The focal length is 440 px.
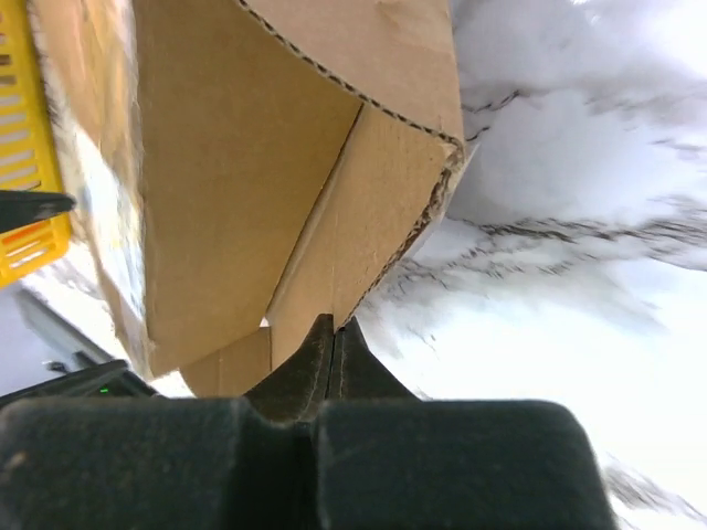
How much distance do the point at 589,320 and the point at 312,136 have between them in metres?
0.123

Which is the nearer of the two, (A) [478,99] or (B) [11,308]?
(A) [478,99]

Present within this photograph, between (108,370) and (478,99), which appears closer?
(478,99)

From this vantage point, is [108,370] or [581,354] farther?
[108,370]

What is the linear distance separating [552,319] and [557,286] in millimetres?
15

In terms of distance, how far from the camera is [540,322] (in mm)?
175

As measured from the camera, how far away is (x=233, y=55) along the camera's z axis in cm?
11.2

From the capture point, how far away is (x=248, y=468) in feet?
0.131

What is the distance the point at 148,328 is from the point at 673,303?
197mm

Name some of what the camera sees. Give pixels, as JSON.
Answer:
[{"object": "box", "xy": [221, 198]}]

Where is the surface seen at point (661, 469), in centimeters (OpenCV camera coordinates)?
(12.1, 8.1, 17.1)

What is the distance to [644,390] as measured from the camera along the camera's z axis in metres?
0.161

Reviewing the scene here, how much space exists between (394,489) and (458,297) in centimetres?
16.9

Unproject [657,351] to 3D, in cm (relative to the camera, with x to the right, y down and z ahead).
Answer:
(10.7, 3.0, 15.3)

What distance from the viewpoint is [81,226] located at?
16.35 inches

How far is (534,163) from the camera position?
151mm

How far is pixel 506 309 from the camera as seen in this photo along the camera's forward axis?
0.182 m

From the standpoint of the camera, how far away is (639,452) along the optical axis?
0.568ft
